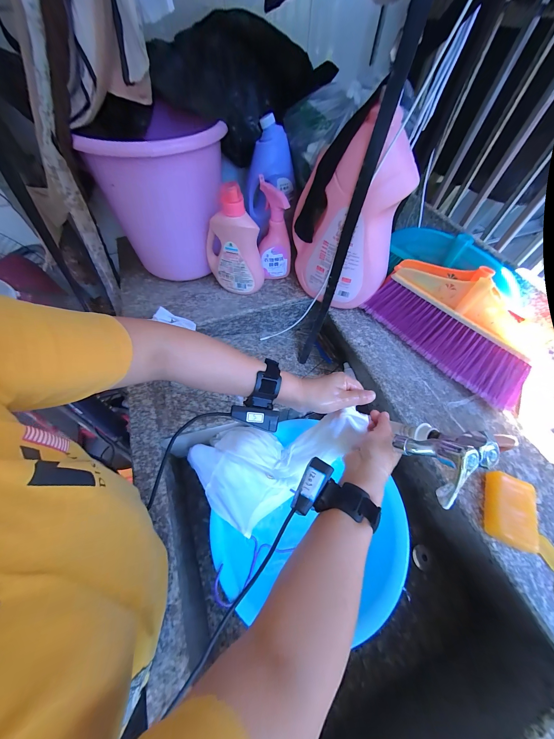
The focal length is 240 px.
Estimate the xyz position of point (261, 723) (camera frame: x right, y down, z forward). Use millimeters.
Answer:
(-10, 233, 161)

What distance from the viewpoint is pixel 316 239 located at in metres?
0.537

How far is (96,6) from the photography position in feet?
1.129

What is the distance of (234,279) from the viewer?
62.2 cm

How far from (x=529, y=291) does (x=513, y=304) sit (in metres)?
0.035

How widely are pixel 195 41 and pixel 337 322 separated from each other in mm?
648

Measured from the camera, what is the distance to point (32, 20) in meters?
0.322

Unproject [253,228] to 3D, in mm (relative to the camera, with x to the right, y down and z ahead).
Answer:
(-50, -300, 520)

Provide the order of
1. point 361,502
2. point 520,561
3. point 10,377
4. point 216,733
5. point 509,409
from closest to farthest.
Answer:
point 216,733 < point 10,377 < point 361,502 < point 520,561 < point 509,409

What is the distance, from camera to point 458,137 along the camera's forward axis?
0.599 meters

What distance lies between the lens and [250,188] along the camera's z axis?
0.625m

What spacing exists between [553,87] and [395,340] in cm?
50.3

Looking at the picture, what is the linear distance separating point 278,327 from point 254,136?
45.0cm

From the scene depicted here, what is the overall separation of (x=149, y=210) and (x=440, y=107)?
0.576 m

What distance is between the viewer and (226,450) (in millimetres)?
514

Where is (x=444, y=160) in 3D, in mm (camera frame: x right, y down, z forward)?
(443, -553, 648)

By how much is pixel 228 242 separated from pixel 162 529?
559mm

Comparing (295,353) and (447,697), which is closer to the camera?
(447,697)

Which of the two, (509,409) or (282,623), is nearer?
(282,623)

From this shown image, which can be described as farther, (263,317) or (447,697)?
(263,317)

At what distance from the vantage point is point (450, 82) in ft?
1.191

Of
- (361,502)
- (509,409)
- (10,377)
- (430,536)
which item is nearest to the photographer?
(10,377)

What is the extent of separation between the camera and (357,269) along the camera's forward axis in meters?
0.534
